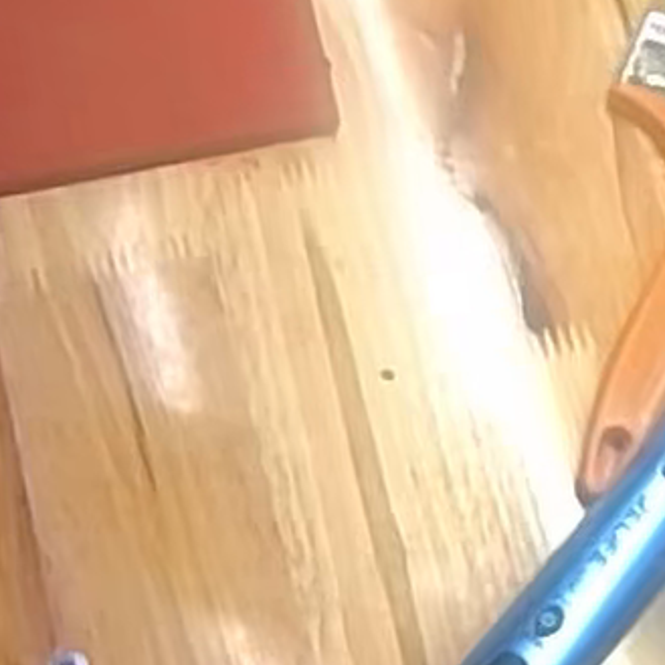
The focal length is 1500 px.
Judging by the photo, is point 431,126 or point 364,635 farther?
point 431,126

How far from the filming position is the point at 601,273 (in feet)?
1.532

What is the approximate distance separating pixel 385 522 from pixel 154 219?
0.120 meters

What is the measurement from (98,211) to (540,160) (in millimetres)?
141

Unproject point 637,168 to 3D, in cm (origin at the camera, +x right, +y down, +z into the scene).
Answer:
(9.5, -5.1, 47.9)

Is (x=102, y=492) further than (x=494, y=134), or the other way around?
(x=494, y=134)

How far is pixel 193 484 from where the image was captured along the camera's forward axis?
44.2cm

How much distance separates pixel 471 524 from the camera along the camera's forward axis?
44.0cm

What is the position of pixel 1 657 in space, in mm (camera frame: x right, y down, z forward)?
(-95, 93, 421)

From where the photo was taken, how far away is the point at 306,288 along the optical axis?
0.466 metres

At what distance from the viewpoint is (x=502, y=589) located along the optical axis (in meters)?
0.434

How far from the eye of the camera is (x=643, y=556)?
40.8cm

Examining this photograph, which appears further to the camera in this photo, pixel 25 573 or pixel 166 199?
pixel 166 199

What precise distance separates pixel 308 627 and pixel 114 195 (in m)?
0.151

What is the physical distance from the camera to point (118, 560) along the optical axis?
1.421 ft

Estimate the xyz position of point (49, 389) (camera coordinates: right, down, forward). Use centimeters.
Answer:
(-8.6, 1.7, 45.0)

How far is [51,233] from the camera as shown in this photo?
0.469 m

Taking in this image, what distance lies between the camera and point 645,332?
1.477 feet

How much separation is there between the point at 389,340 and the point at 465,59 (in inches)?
3.90

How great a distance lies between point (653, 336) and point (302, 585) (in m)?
0.128

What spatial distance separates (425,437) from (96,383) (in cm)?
10.1
